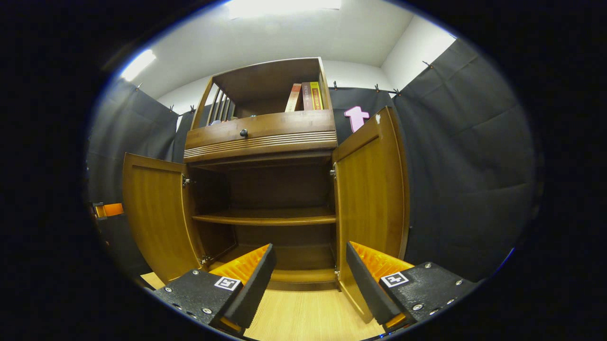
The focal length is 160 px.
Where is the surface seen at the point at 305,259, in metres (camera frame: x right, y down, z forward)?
(0.003, 0.502, 0.672)

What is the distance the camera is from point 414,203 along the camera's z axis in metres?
0.903

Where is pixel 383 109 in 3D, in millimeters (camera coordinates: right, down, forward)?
(109, -102, 172)

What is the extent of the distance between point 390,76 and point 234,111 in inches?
88.89

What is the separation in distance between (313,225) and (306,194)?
218 millimetres

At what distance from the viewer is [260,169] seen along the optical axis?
856mm

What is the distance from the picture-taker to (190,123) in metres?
1.008

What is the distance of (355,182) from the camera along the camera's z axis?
30.8 cm

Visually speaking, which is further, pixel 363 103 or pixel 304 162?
pixel 363 103

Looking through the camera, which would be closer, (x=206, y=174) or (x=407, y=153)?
(x=206, y=174)

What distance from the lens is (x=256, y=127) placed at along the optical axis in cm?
46.5

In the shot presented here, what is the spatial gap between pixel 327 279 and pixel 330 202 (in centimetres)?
39.1

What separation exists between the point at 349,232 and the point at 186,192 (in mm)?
584

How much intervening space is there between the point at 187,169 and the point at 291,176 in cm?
54.7

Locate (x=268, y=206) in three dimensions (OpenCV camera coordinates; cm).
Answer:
(-20.8, 21.3, 83.1)

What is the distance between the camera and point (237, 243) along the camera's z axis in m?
0.838

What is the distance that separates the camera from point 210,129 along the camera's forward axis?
18.29 inches

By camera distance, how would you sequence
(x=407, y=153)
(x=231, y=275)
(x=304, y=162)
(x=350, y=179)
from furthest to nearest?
(x=407, y=153) → (x=304, y=162) → (x=350, y=179) → (x=231, y=275)

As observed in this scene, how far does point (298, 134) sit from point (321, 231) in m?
0.660

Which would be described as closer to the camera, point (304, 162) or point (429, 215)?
point (304, 162)

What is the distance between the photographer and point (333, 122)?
18.14 inches

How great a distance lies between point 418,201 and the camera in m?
0.873

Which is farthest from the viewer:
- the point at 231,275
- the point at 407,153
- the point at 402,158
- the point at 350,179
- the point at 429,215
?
the point at 407,153
